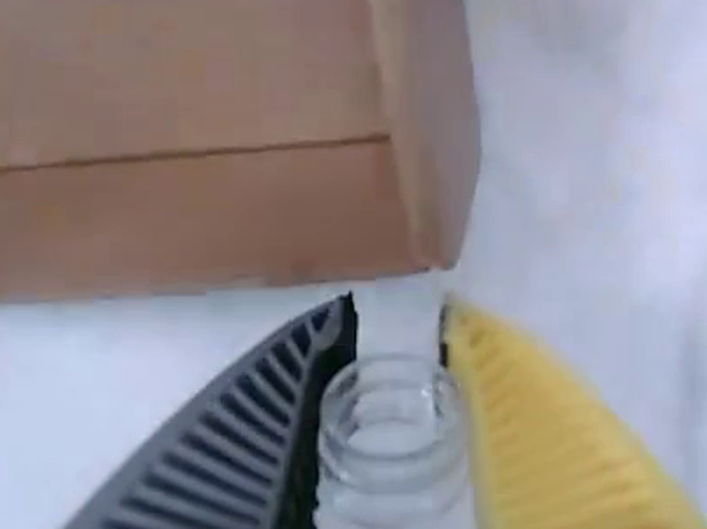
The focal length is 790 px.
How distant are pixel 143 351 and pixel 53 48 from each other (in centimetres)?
7.4

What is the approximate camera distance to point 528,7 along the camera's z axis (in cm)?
14.2

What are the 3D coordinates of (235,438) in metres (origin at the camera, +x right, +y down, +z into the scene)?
(-0.015, 0.022, 0.106)

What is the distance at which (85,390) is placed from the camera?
210mm

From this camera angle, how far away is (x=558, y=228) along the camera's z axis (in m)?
0.162

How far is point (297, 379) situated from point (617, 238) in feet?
0.256

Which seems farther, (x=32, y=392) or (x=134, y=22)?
(x=32, y=392)

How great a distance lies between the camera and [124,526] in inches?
3.63

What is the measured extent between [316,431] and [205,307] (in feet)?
0.270

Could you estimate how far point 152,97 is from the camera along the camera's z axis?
16.3cm

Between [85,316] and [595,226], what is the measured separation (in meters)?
0.121

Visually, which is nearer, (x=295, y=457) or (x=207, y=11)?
(x=295, y=457)

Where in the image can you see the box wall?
[416,44]

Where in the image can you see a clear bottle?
(388, 441)

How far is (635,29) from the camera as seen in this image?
13.9cm

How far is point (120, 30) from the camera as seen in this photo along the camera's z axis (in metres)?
0.159

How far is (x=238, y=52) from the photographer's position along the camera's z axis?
6.06 inches

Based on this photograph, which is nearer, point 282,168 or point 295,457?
point 295,457

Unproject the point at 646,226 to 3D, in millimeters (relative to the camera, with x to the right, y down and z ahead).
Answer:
(59, -8, 157)
